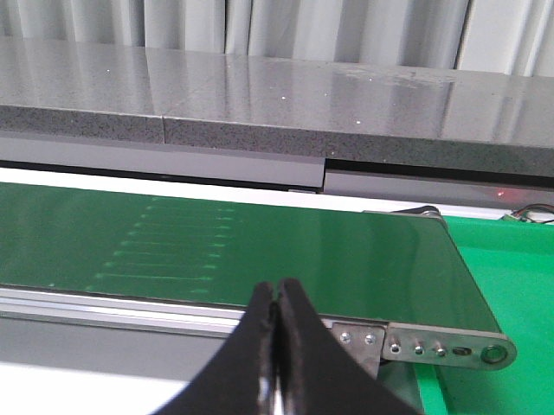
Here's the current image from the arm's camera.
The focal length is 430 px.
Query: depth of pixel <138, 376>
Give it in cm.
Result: About 31.6 centimetres.
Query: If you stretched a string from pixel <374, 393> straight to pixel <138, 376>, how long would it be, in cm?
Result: About 29.5 centimetres.
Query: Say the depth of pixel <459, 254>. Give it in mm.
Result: About 353 millimetres.
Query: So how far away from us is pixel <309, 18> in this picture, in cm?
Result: About 109.7 centimetres.
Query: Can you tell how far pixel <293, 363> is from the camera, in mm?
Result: About 77 millimetres.
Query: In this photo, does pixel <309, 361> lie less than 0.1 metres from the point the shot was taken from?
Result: Yep.
